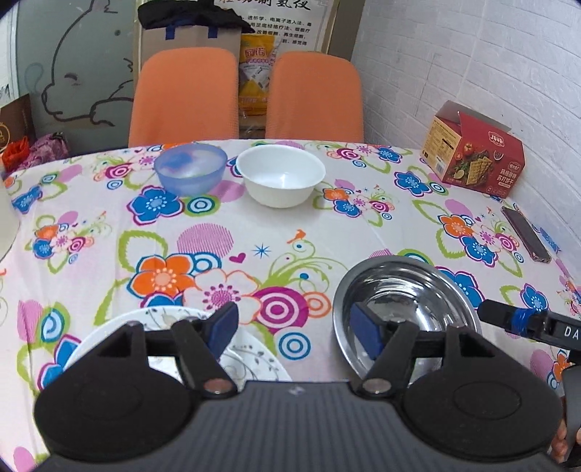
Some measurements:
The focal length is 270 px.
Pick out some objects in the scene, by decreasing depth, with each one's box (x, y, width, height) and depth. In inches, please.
1. yellow snack bag: [239, 34, 41, 81], 39.5 in
2. orange chair: [265, 52, 98, 90], 33.8 in
3. orange chair: [129, 47, 110, 100], 27.9 in
4. red cardboard box: [422, 101, 103, 97], 17.4 in
5. white bowl: [236, 145, 90, 63], 15.4 in
6. blue plastic bowl: [154, 143, 74, 53], 14.4 in
7. metal bowl: [333, 256, 148, 127], 9.7 in
8. white plate: [65, 306, 226, 84], 6.6 in

